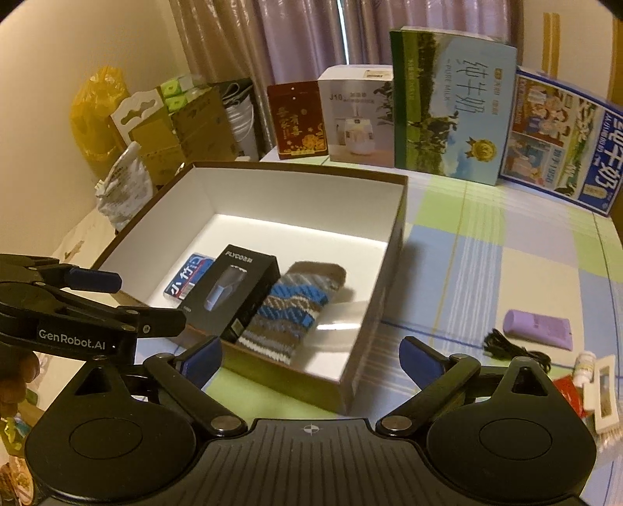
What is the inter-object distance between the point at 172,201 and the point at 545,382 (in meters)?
0.471

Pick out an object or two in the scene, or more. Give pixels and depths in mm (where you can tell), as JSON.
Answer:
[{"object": "purple case", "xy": [537, 329], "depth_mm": 255}, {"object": "black cable", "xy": [514, 350]}, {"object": "black FLYCO shaver box", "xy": [230, 292], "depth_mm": 332}, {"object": "striped knit sock", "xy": [290, 307], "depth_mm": 305}, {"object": "blue card pack", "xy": [189, 278], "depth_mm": 374}]

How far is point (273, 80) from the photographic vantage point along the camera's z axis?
132.7 centimetres

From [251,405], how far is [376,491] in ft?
0.917

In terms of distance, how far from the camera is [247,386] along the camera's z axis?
11.79 inches

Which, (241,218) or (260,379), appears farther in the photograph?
(241,218)

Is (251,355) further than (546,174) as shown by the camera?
No

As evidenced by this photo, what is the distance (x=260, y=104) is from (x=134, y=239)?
1371mm

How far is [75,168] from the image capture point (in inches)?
42.78

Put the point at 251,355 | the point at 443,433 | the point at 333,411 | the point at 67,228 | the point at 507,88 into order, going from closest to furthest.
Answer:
the point at 443,433 → the point at 251,355 → the point at 333,411 → the point at 507,88 → the point at 67,228

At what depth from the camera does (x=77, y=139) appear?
99.1cm

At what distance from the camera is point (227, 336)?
30.7 cm

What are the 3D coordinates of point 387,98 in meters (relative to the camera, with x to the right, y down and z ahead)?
(0.126, -0.284, 0.416)

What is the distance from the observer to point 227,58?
52.98 inches

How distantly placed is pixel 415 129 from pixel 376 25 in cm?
97.3

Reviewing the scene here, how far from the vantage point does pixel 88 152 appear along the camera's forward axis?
1.061 metres

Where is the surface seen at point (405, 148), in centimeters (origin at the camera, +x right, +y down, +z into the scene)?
(17.1, -21.8, 48.0)

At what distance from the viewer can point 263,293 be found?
0.351 m
